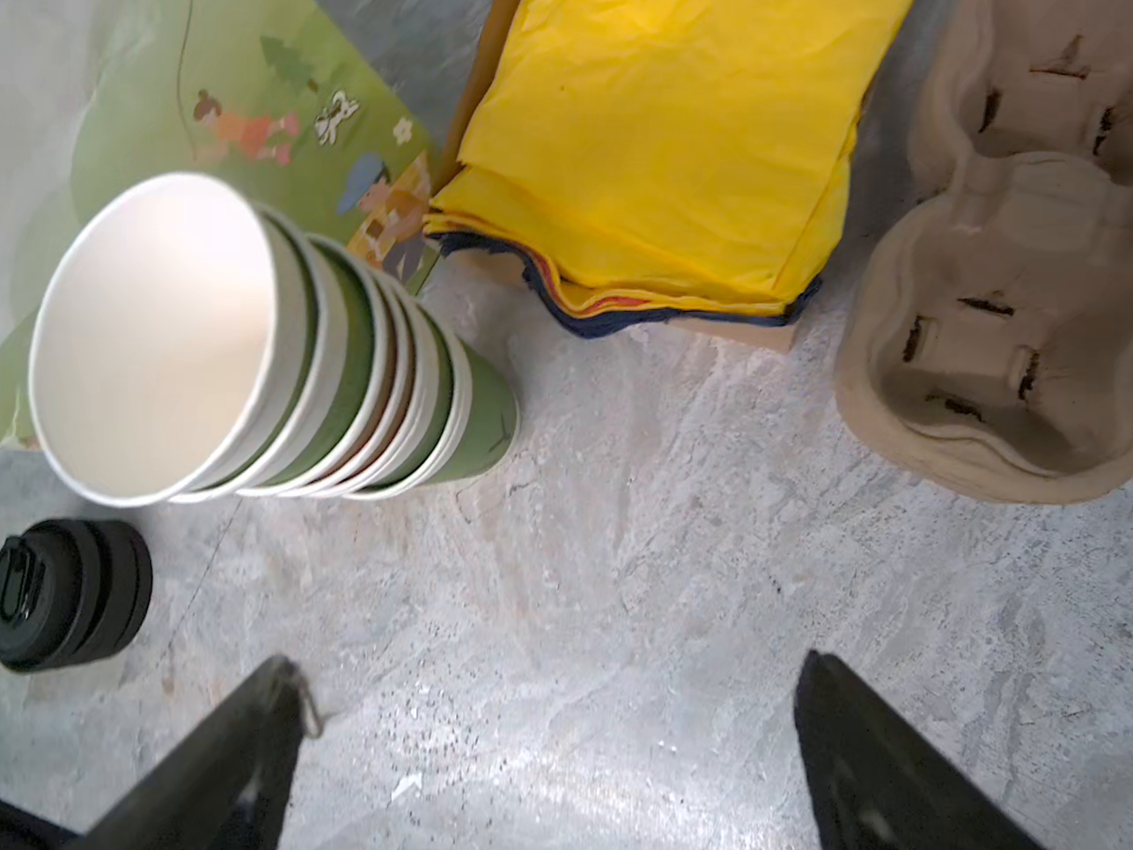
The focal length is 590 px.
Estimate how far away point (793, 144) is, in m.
0.292
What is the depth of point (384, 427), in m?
0.205
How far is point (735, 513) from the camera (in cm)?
31.6
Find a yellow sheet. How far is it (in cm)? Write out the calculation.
Location: (659, 136)
Edges: (523, 2), (855, 118)
Apparent size = sqrt((855 - 523)^2 + (118 - 2)^2) = 352 px
True size: about 20.1 cm
Distance from the camera = focal length * true size / apparent size = 590 * 20.1 / 352 = 33.7 cm
